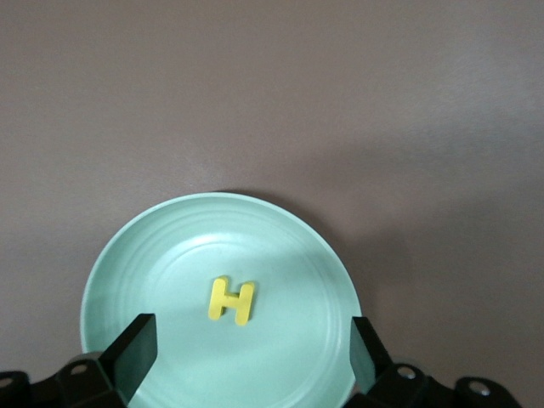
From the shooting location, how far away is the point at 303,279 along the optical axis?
241mm

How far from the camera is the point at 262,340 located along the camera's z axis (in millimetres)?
249

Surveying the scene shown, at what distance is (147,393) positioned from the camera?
25.1cm

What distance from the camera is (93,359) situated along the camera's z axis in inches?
4.54

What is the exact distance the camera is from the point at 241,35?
23.8 centimetres

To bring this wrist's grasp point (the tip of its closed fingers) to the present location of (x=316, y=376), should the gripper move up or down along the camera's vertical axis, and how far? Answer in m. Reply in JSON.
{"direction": "down", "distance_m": 0.062}

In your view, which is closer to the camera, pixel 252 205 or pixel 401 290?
pixel 252 205

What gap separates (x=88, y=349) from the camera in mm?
236

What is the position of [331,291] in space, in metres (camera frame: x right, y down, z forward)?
(0.041, 0.059, 0.234)

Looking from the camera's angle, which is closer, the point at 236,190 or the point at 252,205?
the point at 252,205

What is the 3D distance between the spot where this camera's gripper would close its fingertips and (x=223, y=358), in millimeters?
107

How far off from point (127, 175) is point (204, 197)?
0.073m

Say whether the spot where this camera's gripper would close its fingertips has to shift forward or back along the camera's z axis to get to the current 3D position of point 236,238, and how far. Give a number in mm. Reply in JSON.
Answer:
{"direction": "forward", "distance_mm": 78}

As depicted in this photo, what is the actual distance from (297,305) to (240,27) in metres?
0.207

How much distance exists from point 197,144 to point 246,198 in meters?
0.062

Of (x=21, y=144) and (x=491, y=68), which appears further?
(x=21, y=144)

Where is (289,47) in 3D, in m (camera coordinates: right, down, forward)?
(0.011, -0.116, 0.237)

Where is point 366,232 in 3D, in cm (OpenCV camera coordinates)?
(6.8, 1.8, 24.4)

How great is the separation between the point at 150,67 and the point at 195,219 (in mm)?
118

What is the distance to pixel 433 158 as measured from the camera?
0.779ft

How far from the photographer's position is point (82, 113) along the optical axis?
0.816 feet

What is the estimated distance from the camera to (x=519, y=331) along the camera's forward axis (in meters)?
0.244

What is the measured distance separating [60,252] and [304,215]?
194 millimetres

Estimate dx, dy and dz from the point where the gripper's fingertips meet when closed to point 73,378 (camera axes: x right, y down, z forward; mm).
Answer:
(-53, -8, -61)

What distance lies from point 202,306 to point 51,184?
0.496ft
